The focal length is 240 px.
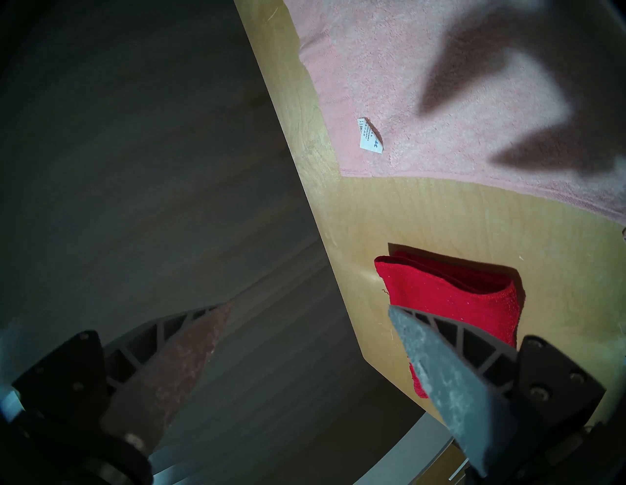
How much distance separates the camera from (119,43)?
527mm

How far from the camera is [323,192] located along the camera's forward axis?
1.290ft

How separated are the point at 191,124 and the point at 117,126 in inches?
9.16

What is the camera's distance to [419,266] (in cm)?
26.6

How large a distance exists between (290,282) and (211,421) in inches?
35.02

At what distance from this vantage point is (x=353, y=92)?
22.8cm

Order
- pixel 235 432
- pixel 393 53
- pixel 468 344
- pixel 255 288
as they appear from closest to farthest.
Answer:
1. pixel 468 344
2. pixel 393 53
3. pixel 255 288
4. pixel 235 432

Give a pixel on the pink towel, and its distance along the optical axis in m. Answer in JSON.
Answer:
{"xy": [440, 102], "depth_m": 0.166}

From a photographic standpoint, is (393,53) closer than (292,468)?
Yes

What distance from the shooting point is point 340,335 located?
4.959 ft

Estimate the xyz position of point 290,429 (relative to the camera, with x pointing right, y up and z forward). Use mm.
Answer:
(-133, -1346, 1541)

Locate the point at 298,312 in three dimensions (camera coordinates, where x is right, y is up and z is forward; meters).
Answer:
(-0.061, -0.387, 1.259)

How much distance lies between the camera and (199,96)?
731 millimetres

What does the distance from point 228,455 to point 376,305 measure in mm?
1652

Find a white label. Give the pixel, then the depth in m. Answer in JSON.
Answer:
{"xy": [370, 135], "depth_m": 0.237}

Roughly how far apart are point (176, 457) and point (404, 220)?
1.751 meters

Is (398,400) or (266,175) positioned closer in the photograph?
(266,175)

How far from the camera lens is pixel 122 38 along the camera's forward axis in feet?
1.724

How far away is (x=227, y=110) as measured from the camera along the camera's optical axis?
2.622 ft
